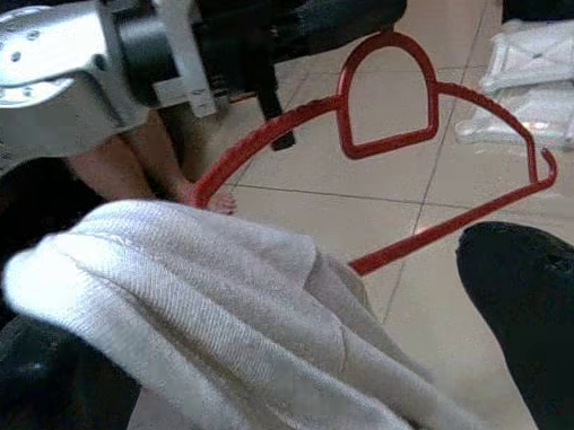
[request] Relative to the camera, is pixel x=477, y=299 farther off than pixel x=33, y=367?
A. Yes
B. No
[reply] A.
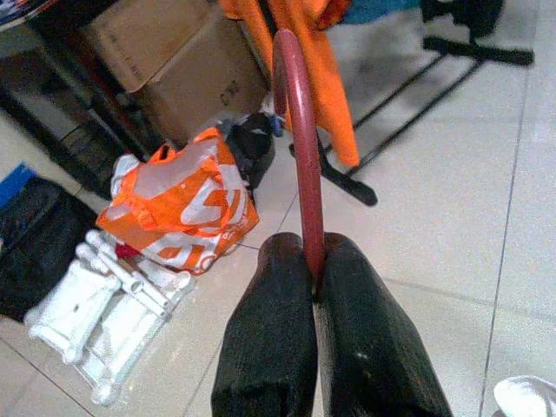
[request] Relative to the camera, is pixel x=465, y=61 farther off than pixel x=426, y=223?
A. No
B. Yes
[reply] B.
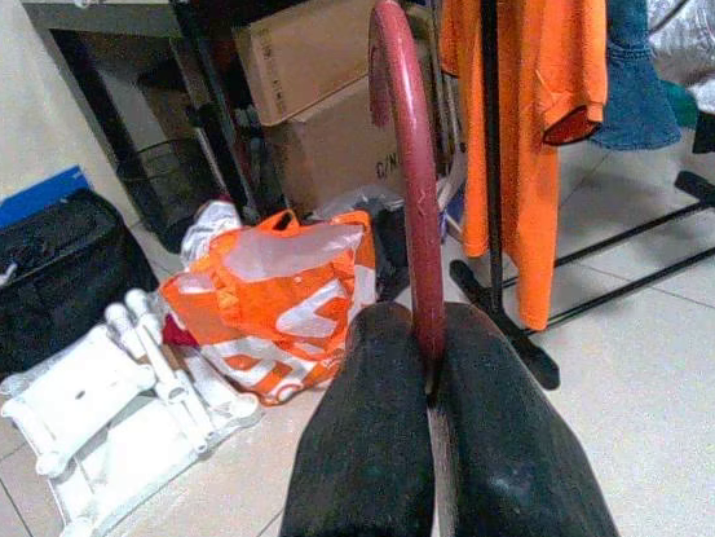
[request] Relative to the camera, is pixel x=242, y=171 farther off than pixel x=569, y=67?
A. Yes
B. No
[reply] A.
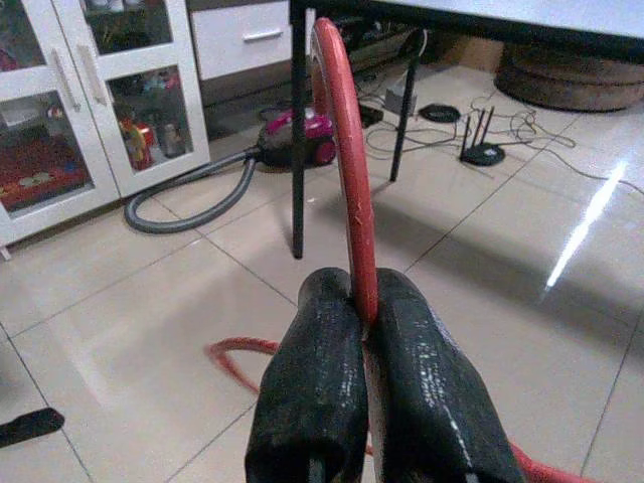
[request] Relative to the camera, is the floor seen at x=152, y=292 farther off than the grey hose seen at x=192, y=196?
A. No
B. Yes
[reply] A.
